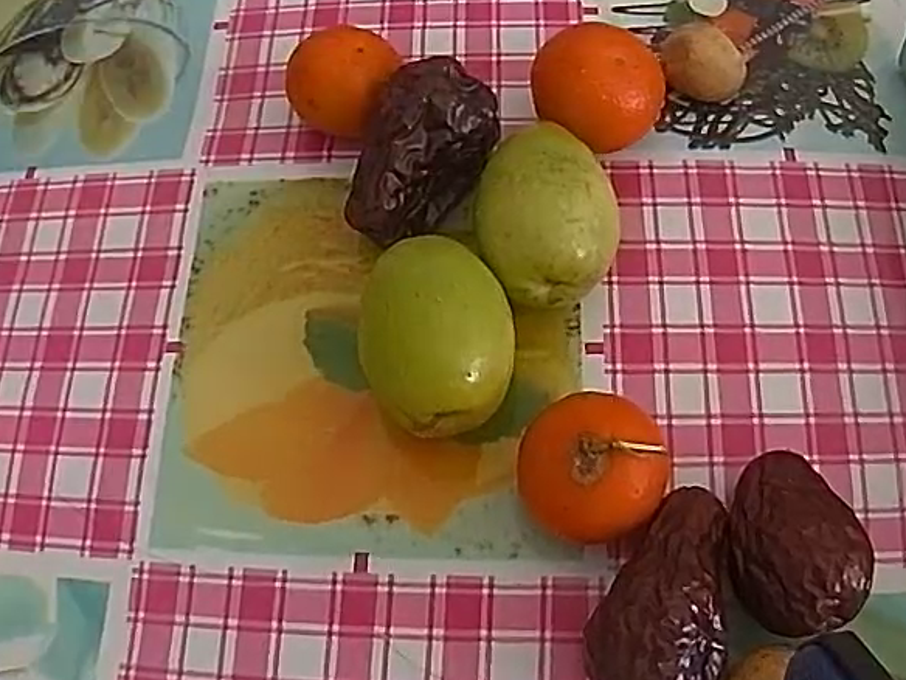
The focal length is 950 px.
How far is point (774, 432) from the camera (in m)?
0.235
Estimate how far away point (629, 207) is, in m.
0.269
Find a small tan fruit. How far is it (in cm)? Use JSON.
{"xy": [701, 61], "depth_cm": 26.4}
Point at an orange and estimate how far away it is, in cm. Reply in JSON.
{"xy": [598, 83], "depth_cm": 25.3}
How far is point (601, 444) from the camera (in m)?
0.209
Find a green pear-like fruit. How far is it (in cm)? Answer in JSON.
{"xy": [435, 314], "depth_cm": 22.6}
